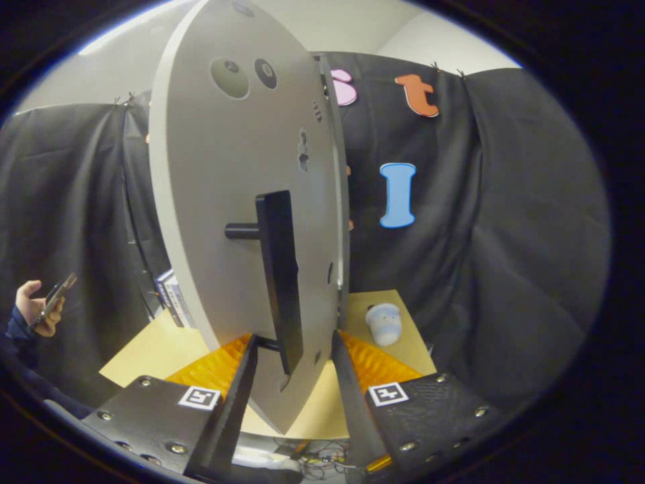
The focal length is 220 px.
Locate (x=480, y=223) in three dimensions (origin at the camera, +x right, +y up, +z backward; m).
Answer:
(0.767, 0.110, -0.857)

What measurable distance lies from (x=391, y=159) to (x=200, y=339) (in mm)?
1107

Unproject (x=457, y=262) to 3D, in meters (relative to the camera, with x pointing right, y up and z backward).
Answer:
(0.698, -0.110, -0.980)

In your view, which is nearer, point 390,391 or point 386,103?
point 390,391

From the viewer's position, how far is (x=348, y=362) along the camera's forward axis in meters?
0.10

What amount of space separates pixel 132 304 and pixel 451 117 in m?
1.87

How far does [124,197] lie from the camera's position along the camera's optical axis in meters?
0.72

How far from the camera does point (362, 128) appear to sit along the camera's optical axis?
0.77 m

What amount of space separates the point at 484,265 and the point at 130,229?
1.72 m

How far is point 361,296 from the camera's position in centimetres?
98.2

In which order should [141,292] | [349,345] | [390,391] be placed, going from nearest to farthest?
[390,391] → [349,345] → [141,292]

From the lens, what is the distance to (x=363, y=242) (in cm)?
94.7

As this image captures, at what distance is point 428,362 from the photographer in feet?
1.84

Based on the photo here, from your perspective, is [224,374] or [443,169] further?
[443,169]

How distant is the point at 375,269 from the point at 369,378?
0.94m

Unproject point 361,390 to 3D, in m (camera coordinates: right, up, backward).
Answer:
(0.020, -0.075, -0.077)

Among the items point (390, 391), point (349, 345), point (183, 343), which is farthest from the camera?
point (183, 343)

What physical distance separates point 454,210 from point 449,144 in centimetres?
34.0

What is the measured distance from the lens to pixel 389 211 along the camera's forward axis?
0.89 meters

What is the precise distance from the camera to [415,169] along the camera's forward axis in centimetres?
82.2

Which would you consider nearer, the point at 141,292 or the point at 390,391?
the point at 390,391

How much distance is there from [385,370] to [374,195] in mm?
851

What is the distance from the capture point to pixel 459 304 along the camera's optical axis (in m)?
1.01
